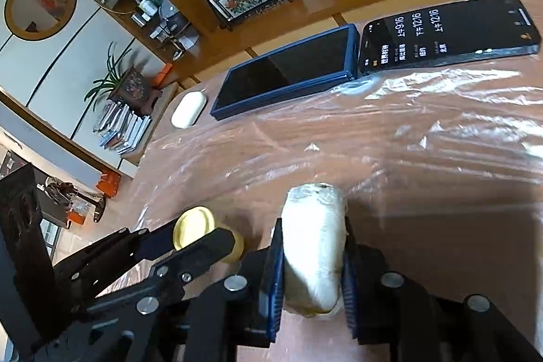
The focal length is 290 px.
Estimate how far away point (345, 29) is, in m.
0.238
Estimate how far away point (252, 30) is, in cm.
123.5
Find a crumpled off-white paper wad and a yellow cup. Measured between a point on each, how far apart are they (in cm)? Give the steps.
Crumpled off-white paper wad: at (313, 242), depth ≈ 9.4 cm
Yellow cup: at (195, 224), depth ≈ 16.9 cm
Difference across the image ≈ 7.6 cm
Depth difference = 16.9 − 9.4 = 7.5 cm
Distance = √(difference across the image² + depth difference²) = √(7.6² + 7.5²) = 10.7 cm
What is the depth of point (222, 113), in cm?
28.0
